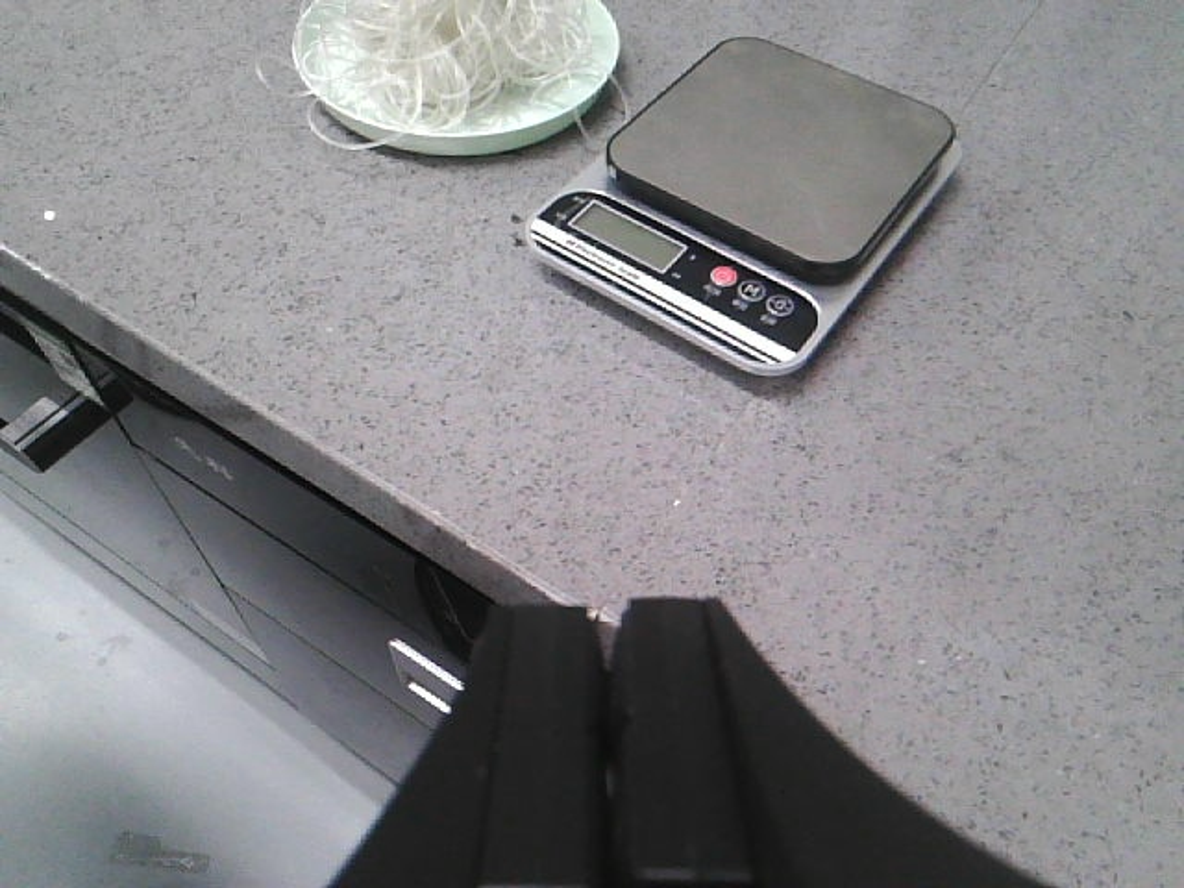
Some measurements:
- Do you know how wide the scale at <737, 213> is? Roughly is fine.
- Around 14 cm.
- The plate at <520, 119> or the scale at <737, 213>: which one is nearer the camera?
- The scale.
